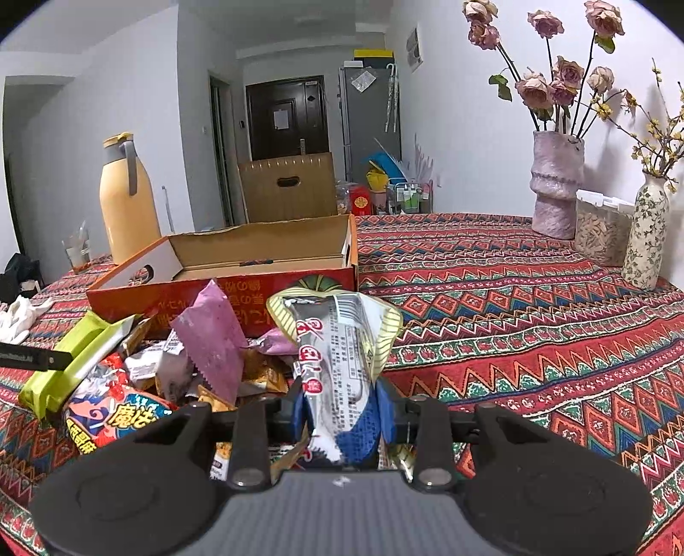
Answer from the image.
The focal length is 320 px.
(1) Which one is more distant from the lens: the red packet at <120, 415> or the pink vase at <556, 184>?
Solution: The pink vase
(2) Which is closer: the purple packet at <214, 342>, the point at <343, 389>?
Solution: The point at <343, 389>
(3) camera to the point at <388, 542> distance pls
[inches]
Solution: 1.6 in
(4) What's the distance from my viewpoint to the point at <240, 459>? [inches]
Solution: 2.5 in
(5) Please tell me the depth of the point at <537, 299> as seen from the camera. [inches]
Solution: 13.5 in
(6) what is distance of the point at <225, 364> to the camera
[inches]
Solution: 8.3 in
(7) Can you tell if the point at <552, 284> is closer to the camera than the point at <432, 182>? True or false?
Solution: True
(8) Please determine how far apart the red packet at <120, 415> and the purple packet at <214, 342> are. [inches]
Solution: 3.7 in
